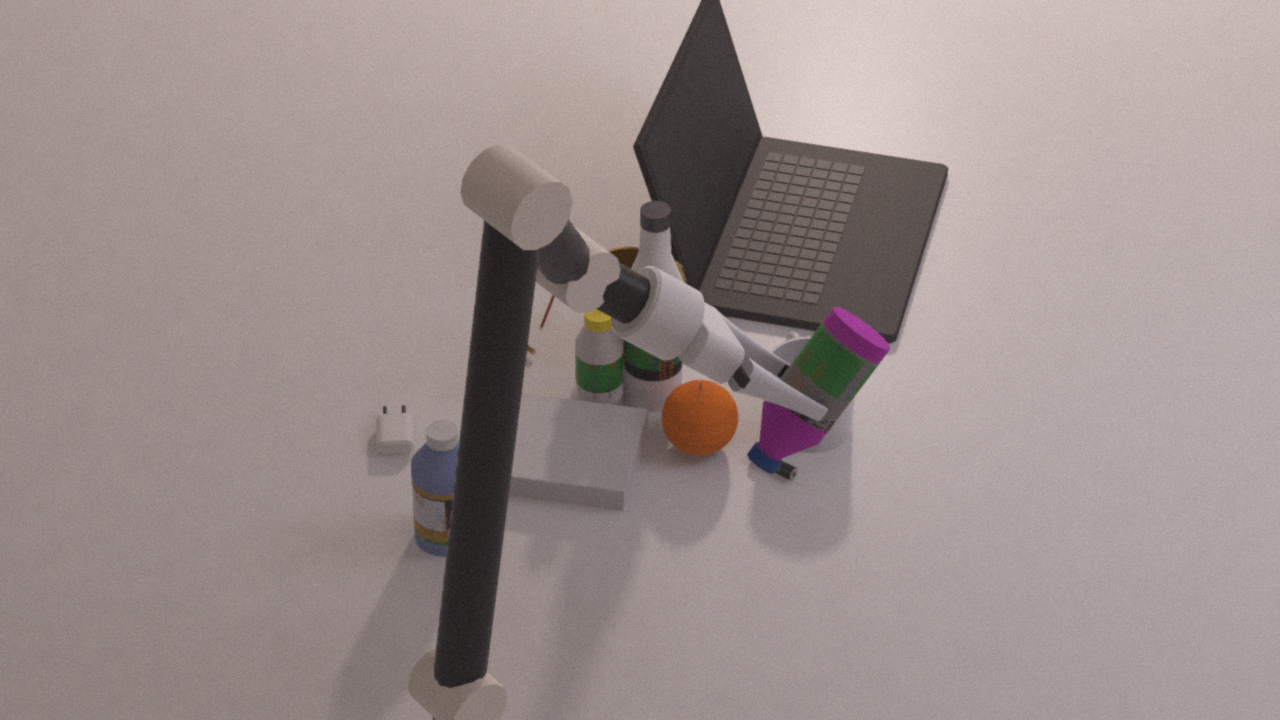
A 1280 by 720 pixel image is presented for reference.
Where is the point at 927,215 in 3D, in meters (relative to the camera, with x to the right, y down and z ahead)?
(0.317, -0.159, 3.141)

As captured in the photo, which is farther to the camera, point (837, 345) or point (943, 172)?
point (943, 172)

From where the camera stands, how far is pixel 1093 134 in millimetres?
3290

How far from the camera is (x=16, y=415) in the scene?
2877mm

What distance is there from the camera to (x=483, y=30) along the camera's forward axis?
135.98 inches

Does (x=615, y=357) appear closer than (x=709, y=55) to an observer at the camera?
Yes

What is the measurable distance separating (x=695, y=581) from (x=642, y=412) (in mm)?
226

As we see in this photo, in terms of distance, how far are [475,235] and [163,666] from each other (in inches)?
28.23

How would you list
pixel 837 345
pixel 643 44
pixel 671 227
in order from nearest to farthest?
pixel 837 345
pixel 671 227
pixel 643 44

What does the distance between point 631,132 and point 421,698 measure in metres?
1.057

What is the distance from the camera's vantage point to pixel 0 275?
306.0cm

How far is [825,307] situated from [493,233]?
92.2 cm

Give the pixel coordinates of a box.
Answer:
(577, 451)

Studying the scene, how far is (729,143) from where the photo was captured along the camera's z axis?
3.155 metres

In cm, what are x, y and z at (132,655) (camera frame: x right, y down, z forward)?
(-46.5, 27.1, 261.0)

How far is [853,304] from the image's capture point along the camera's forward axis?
3.014 meters

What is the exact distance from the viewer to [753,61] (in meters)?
3.405

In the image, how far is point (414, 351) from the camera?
296.4 centimetres
